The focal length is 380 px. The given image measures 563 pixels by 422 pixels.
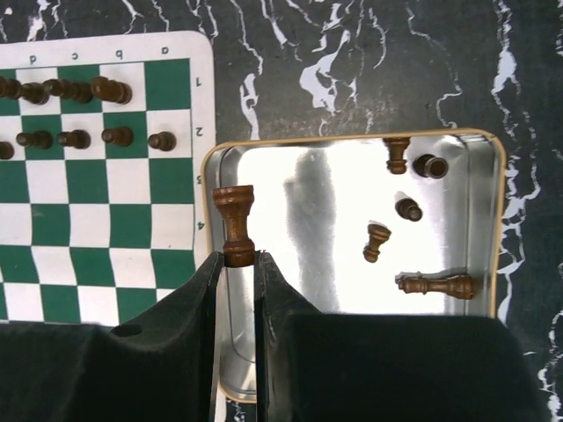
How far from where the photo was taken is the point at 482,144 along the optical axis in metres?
0.273

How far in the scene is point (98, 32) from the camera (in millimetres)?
288

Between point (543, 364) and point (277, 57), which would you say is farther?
point (543, 364)

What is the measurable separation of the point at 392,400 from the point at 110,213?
31.8 centimetres

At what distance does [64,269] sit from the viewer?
32.2cm

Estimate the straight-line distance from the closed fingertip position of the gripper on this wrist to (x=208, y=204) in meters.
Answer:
0.154

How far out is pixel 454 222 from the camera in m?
0.286

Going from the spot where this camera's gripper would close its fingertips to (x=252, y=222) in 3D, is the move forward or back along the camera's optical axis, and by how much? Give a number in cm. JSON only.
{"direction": "forward", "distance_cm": 15.1}

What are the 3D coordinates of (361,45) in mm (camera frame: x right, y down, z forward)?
(57, -117, 274)

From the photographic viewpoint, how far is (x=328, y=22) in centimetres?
27.4

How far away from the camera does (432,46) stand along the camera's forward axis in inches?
10.64

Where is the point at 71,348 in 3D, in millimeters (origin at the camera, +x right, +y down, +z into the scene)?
(-18, 12, 31)

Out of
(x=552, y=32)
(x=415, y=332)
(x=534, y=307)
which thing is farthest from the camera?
(x=534, y=307)

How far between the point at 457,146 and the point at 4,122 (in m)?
0.359

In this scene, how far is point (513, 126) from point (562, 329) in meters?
0.157

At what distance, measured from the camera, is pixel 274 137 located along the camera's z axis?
0.288 m

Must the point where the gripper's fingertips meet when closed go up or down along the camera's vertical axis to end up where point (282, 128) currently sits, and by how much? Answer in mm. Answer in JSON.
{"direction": "up", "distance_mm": 81}

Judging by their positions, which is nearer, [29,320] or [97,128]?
[97,128]

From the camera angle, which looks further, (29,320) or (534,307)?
(29,320)

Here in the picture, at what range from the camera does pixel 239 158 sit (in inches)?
11.49

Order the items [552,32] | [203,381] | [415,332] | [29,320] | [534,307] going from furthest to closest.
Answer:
[29,320], [534,307], [552,32], [203,381], [415,332]

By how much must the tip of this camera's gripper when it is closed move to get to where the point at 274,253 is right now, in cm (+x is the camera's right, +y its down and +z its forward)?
(1.0, 1.5, 15.4)

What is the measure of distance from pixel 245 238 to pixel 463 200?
198 mm

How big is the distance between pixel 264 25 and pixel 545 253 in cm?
26.4

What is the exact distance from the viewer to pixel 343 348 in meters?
0.033

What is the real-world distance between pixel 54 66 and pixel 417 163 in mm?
290

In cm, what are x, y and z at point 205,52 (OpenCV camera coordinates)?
(-5.7, -11.9, 28.3)
